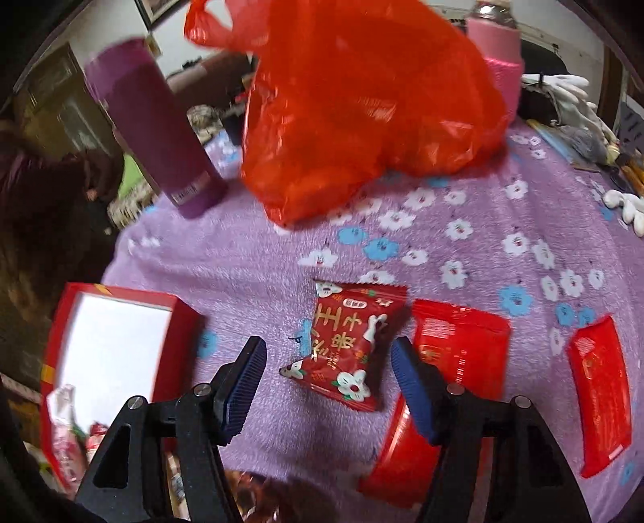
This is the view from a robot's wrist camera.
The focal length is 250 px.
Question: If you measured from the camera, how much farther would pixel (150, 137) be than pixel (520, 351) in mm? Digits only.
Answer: 47

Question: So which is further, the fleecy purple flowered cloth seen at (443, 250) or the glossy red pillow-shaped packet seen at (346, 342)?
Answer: fleecy purple flowered cloth

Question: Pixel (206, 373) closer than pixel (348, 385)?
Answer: nope

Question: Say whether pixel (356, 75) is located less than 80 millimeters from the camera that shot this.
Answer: nope

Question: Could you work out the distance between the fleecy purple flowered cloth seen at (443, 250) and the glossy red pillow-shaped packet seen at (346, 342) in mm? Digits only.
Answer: 91

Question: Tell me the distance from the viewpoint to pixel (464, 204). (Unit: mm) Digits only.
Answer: 162

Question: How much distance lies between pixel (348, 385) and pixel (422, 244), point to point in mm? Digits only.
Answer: 102

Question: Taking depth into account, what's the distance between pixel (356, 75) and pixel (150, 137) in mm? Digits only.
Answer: 181

